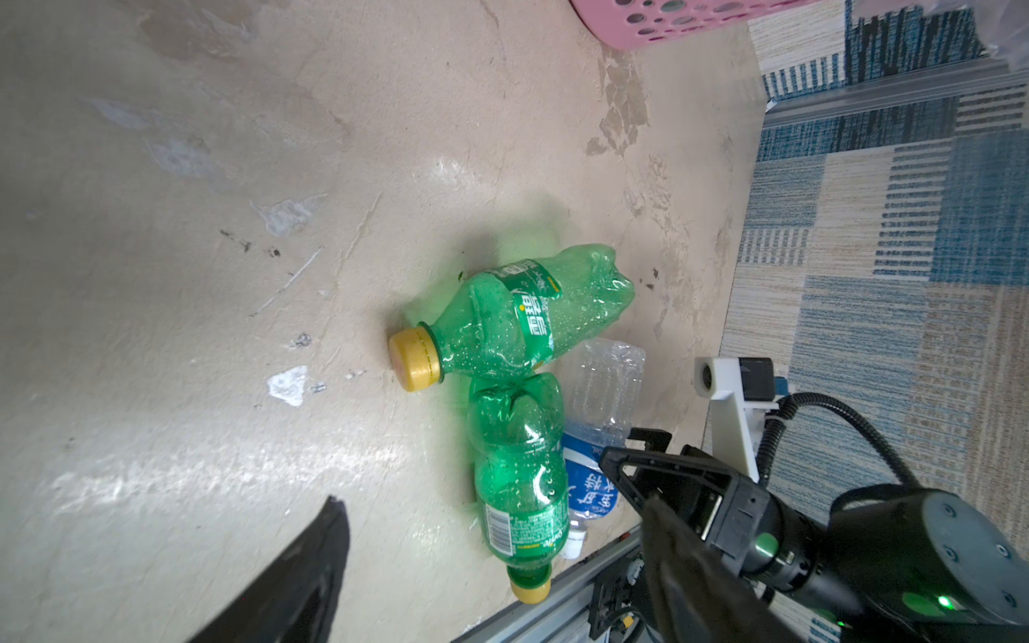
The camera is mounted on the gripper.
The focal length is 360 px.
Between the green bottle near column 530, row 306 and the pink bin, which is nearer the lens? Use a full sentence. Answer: Of the pink bin and the green bottle near column 530, row 306, the one in front from the camera's view is the green bottle.
